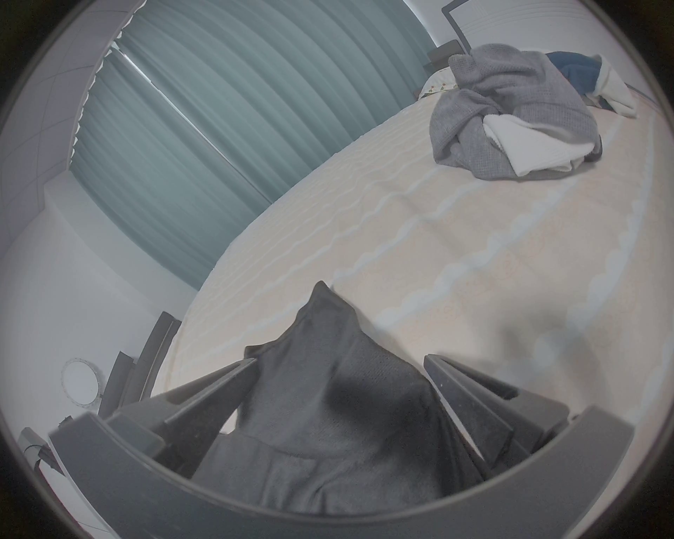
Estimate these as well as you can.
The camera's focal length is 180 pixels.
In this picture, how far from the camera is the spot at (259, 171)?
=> 47.5 inches
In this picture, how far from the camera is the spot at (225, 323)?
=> 13.8 inches
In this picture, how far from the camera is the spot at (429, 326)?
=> 4.3 inches
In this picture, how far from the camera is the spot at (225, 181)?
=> 48.6 inches
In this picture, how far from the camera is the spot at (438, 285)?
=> 4.8 inches
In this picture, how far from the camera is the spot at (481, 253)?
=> 4.4 inches
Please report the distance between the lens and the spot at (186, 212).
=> 54.0 inches
